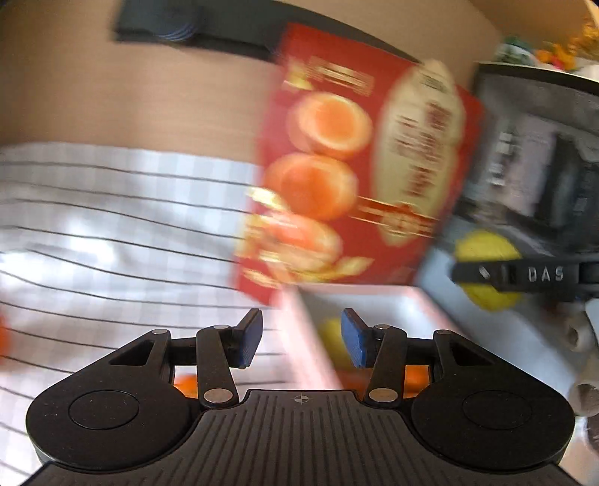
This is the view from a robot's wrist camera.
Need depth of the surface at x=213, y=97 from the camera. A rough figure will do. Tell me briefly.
313mm or so.

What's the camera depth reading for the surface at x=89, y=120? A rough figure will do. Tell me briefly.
I'd say 267mm.

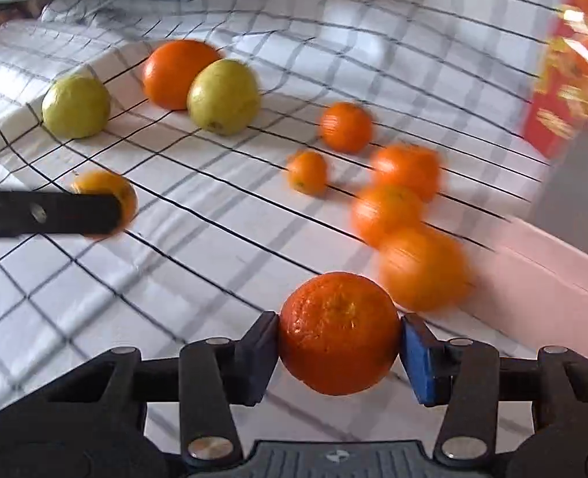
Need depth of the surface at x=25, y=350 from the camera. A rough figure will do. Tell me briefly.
195mm or so.

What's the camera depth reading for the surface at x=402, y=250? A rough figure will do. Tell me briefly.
I'd say 208mm.

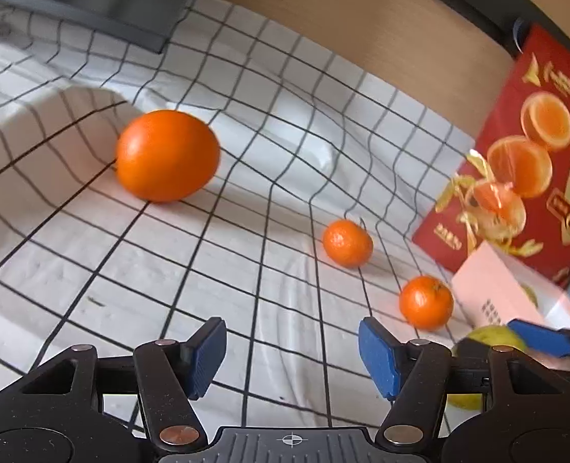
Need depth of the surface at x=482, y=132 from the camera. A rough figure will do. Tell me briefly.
429mm or so.

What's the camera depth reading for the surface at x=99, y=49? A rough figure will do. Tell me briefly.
I'd say 383mm.

